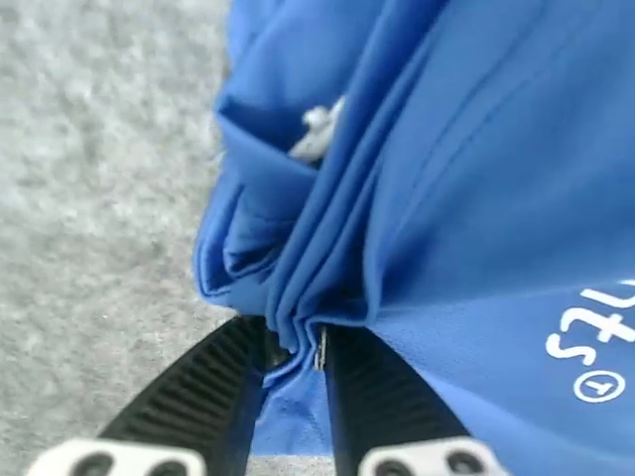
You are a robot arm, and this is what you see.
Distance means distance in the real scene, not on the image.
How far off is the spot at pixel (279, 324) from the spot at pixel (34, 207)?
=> 2.6 inches
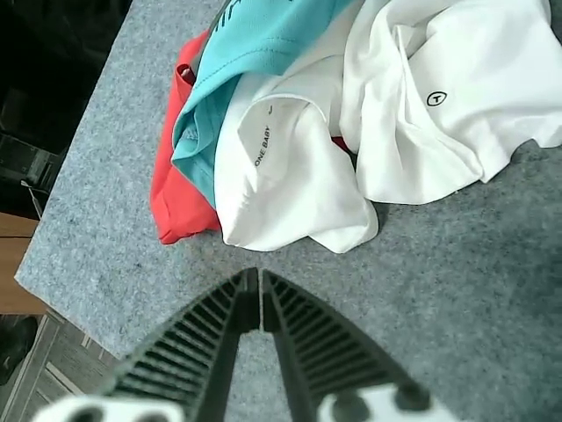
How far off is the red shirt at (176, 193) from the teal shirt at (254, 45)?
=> 4.9 inches
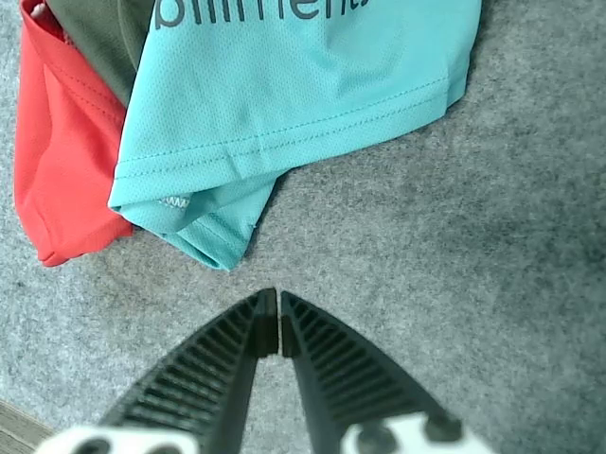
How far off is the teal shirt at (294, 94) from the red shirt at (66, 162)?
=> 4.5 inches
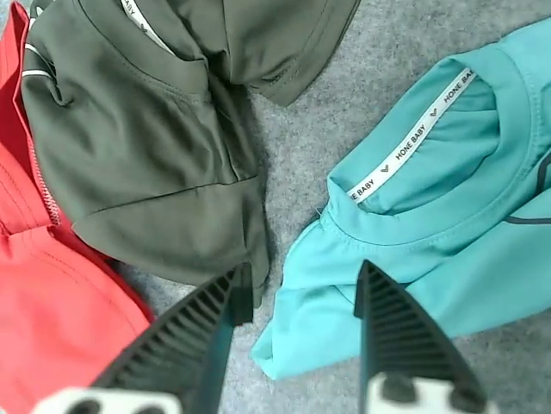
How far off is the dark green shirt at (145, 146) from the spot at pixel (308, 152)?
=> 4.0 inches
